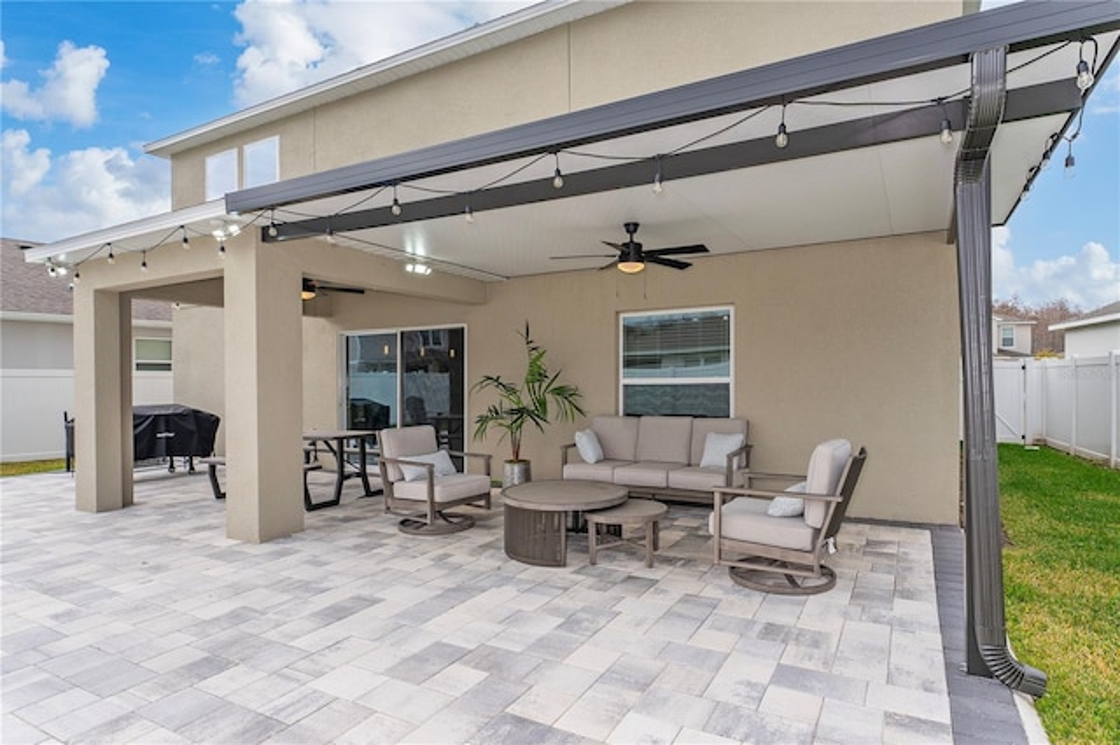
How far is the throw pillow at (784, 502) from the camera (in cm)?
439.5
